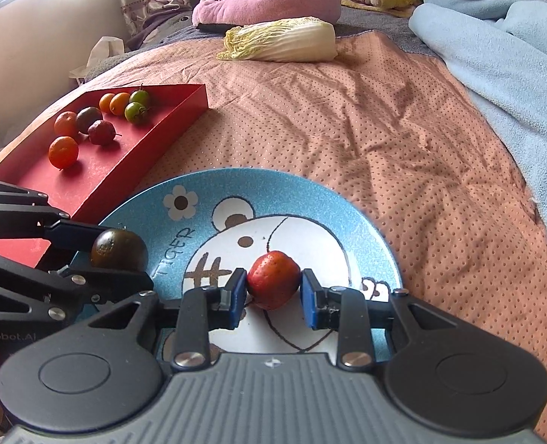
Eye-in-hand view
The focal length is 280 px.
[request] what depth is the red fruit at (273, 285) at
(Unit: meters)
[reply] roughly 0.133 m
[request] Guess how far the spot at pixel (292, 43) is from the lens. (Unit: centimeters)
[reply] roughly 37.1 cm
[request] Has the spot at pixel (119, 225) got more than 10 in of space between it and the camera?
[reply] nope
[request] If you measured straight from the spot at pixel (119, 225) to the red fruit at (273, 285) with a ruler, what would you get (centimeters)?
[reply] roughly 12.7 cm
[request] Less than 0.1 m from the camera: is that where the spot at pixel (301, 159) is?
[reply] nope
